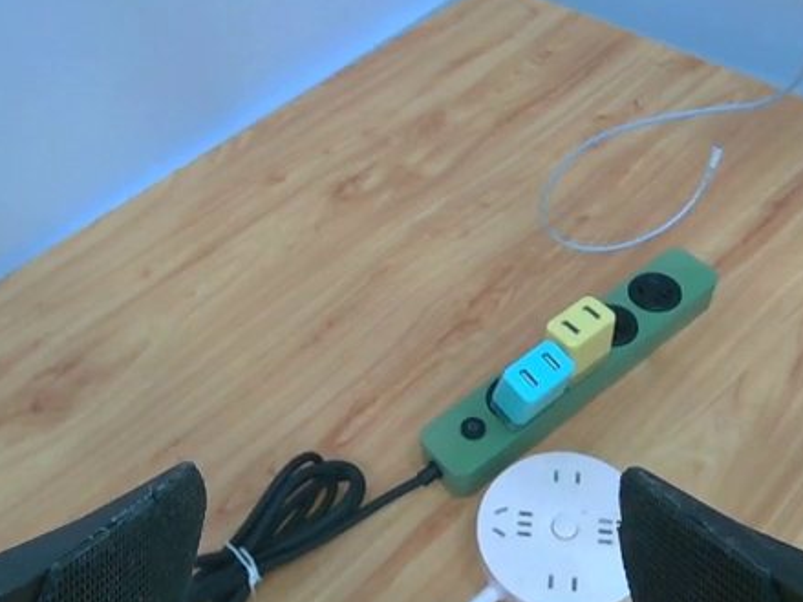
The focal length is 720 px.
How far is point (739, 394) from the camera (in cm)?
48.0
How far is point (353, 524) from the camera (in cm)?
44.1
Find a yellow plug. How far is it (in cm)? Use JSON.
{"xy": [584, 332], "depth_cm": 42.6}
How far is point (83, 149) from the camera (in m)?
0.616
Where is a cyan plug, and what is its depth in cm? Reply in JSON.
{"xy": [531, 387], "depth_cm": 40.5}
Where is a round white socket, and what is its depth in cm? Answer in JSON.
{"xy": [558, 538], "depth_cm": 40.2}
